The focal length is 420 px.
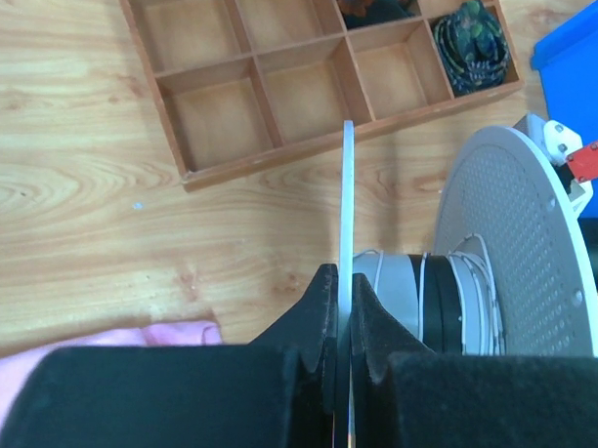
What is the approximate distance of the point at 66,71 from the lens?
1.248ft

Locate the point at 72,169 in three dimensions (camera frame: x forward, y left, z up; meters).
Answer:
(0.375, 0.188, 0.046)

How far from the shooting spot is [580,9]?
48.2cm

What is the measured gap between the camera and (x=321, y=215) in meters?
0.407

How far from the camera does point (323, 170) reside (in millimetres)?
412

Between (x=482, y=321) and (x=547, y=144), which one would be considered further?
(x=547, y=144)

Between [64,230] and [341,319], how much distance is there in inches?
13.40

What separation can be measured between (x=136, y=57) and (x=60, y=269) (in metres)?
0.194

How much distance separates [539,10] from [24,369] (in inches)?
24.59

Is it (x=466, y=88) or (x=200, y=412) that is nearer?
(x=200, y=412)

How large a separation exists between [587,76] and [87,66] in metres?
0.476

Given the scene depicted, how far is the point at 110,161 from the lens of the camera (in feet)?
1.248

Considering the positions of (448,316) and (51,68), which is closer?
(448,316)

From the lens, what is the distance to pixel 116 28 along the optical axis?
0.390 m

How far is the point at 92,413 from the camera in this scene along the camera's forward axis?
0.033 m

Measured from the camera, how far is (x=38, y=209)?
369mm

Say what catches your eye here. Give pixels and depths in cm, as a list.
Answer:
- hub (414, 300): 16.1 cm

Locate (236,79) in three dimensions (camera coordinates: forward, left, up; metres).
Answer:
(0.397, 0.056, 0.133)
